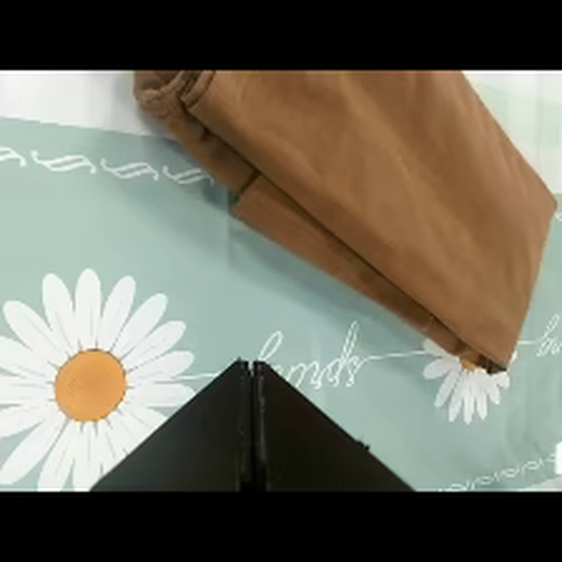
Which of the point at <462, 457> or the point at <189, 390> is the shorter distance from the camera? point at <189, 390>
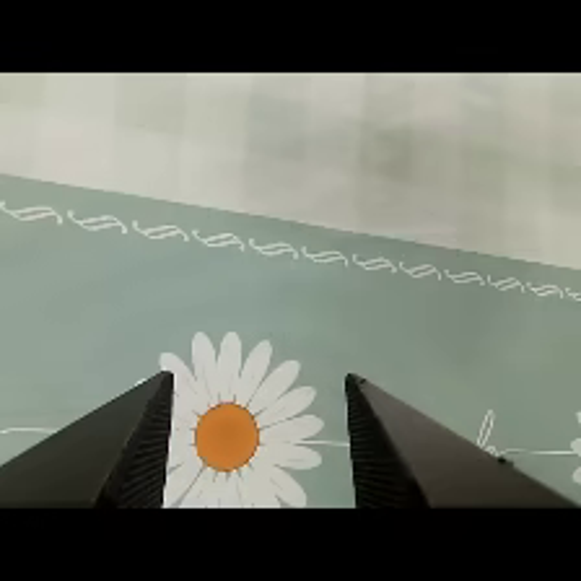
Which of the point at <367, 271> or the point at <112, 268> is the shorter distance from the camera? point at <112, 268>
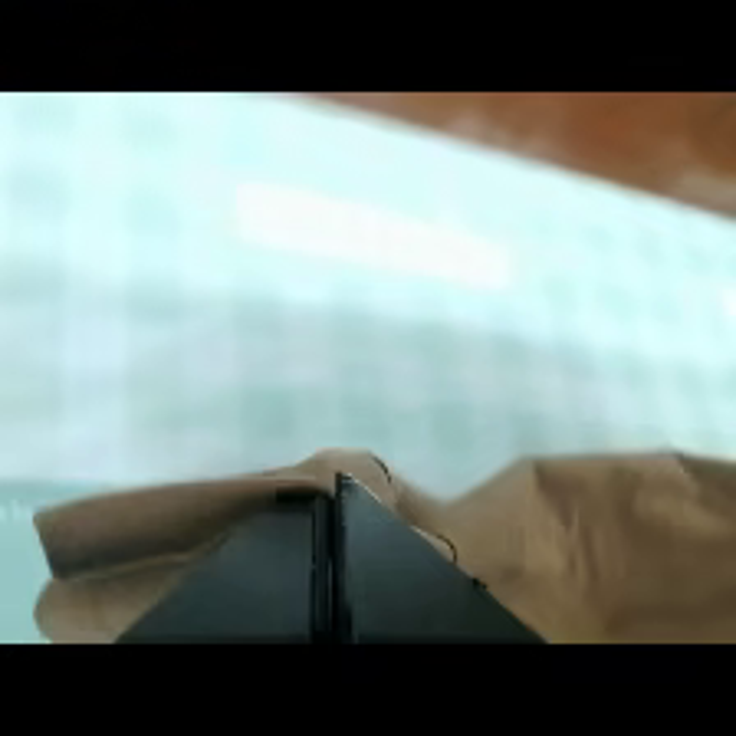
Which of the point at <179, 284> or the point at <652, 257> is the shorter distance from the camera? point at <179, 284>
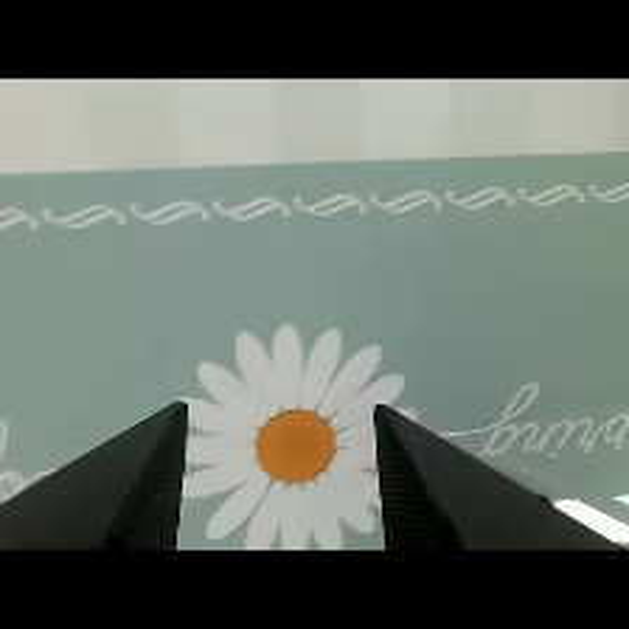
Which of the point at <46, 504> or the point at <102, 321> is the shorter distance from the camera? point at <46, 504>
